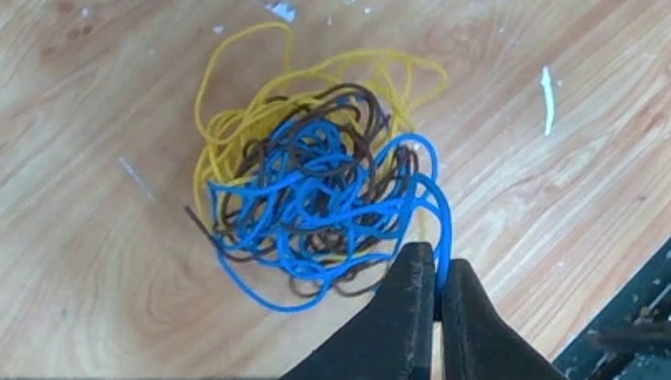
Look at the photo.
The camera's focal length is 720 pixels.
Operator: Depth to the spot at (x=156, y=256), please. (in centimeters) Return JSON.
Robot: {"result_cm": 31.9}
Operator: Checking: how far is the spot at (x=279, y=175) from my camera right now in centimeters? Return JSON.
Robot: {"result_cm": 29.7}
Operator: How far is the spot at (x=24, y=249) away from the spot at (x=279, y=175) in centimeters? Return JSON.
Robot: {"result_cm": 10.6}
